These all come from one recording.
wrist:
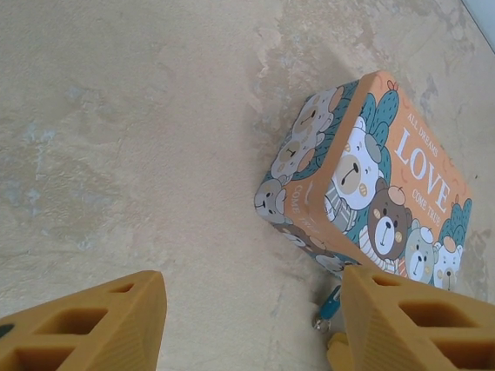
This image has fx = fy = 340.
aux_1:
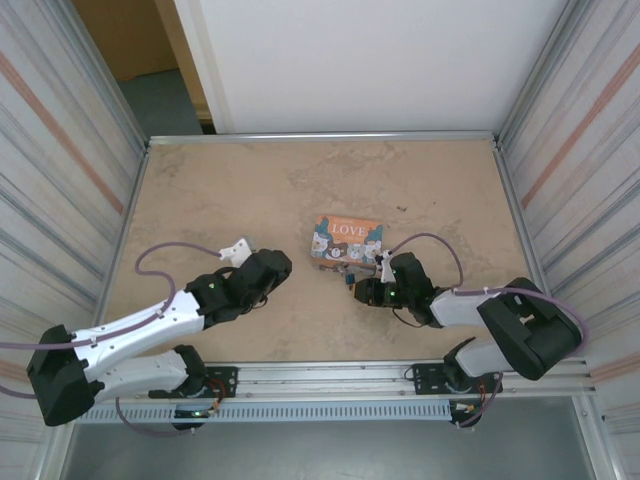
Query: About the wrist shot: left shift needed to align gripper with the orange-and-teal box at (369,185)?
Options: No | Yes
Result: No
